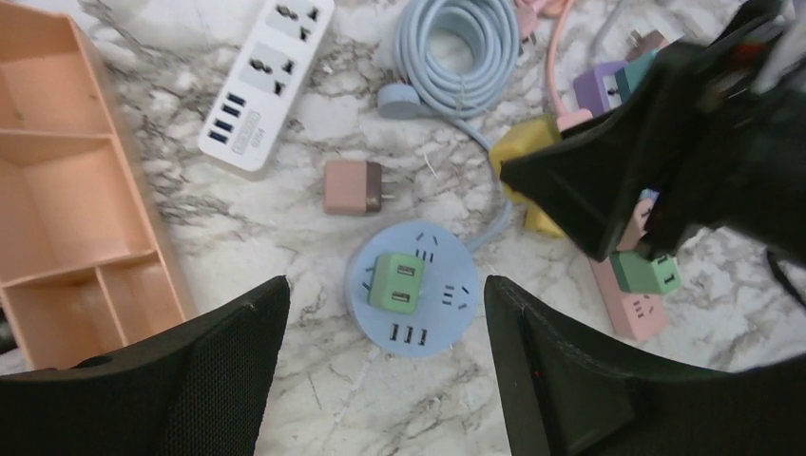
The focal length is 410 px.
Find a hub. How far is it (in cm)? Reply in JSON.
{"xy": [428, 314], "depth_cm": 32.9}
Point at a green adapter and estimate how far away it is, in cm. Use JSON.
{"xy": [399, 281], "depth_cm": 27.7}
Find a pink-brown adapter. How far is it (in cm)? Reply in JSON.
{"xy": [353, 186], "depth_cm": 32.2}
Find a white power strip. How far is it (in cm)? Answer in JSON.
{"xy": [266, 80], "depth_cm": 30.7}
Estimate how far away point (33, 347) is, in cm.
20.6
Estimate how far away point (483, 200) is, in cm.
38.5
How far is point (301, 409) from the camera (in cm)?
32.2
